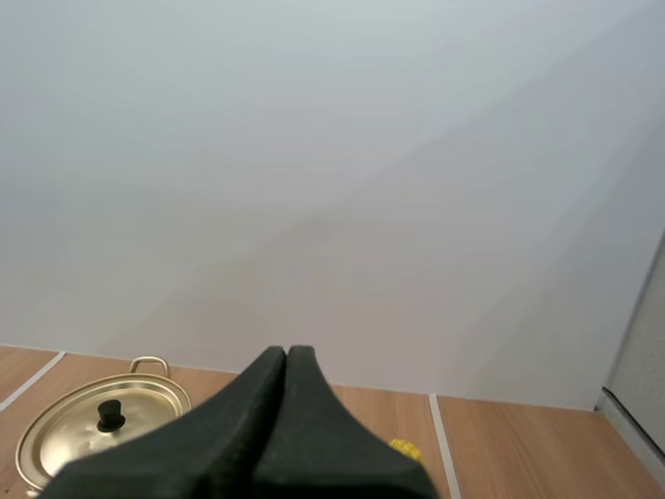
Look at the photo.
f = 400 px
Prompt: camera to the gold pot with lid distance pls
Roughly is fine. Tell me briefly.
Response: 43 cm from the camera.

